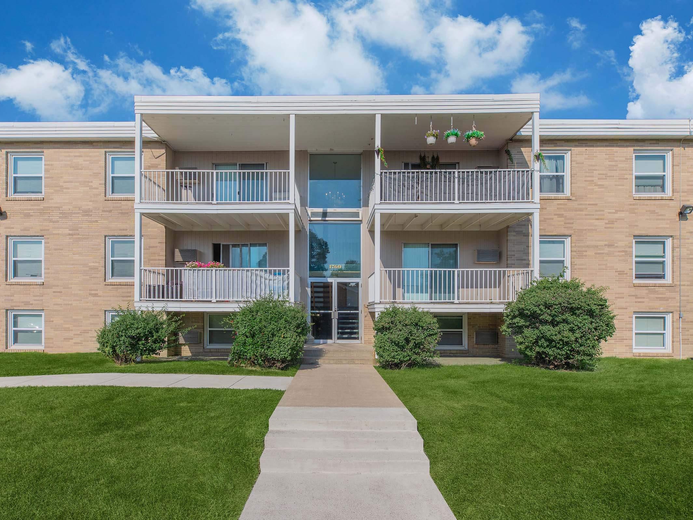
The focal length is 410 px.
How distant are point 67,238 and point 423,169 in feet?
38.1

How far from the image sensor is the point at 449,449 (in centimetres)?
530

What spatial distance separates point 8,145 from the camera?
12964mm

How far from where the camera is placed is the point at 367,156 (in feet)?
45.9

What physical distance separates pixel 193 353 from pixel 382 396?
810 centimetres

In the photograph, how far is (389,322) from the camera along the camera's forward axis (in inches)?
396

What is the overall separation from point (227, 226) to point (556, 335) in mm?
9754

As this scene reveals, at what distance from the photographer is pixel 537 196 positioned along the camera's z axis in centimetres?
1140

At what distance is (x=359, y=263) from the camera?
13764 mm

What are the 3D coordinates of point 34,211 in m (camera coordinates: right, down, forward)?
(-10.08, -1.58, 13.01)

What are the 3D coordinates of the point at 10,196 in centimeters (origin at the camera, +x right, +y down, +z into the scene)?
(-1084, -204, 1300)

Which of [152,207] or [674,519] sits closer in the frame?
[674,519]

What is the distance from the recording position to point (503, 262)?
13.4 meters

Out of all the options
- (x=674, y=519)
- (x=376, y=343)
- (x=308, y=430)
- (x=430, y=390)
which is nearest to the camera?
(x=674, y=519)

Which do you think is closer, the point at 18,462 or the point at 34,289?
the point at 18,462

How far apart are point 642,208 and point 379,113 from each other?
8.84 metres

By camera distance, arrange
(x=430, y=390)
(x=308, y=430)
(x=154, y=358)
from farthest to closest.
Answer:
1. (x=154, y=358)
2. (x=430, y=390)
3. (x=308, y=430)

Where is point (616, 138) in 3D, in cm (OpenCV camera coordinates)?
(836, -377, 1313)

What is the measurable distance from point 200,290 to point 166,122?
16.1 ft

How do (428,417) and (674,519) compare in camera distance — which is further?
(428,417)

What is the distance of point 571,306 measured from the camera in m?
9.88

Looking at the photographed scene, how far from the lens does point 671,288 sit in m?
13.1

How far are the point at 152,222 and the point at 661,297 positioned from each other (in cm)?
1614
